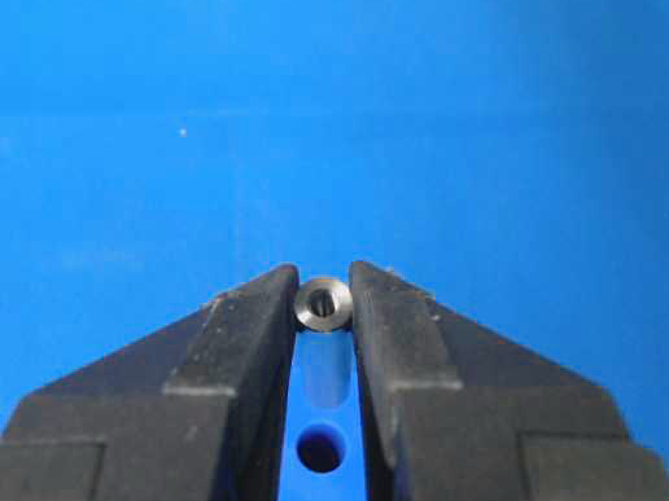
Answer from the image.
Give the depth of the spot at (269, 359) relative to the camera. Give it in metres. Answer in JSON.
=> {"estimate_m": 0.112}
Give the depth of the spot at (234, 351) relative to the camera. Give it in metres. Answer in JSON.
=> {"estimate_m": 0.105}
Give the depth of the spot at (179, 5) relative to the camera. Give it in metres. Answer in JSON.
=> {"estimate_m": 0.357}
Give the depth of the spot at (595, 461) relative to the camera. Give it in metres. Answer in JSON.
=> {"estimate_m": 0.079}
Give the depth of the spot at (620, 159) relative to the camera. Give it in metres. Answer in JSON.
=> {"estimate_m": 0.342}
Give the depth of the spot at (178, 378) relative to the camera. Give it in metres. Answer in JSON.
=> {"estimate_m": 0.095}
